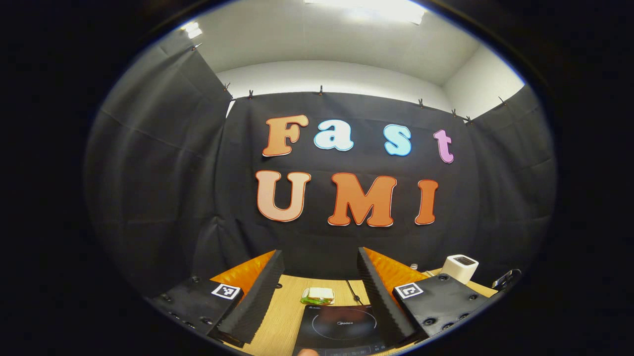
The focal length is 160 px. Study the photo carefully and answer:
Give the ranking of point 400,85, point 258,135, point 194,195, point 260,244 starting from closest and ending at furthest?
point 194,195, point 260,244, point 258,135, point 400,85

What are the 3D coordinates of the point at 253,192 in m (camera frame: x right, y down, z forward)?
(-0.366, 0.068, 0.825)

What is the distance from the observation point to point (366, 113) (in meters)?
0.933

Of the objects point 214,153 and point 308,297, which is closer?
point 308,297

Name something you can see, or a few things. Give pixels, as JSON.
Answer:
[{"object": "cooktop", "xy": [342, 326]}]

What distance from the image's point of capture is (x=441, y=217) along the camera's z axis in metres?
0.761

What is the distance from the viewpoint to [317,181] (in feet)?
2.674

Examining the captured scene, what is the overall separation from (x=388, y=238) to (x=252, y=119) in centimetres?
119.5

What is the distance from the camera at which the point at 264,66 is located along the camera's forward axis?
176.1 centimetres

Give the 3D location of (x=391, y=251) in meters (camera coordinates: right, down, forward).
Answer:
(0.391, 0.444, 0.749)

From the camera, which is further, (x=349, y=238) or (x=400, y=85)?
(x=400, y=85)

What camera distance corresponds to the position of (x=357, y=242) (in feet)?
2.520

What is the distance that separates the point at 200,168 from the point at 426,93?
9.592 ft

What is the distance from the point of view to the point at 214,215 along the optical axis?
776 millimetres

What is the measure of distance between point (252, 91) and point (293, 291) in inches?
63.05

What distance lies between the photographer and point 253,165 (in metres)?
0.857

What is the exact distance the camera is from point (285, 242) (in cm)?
78.1

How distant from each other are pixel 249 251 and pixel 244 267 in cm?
85.9
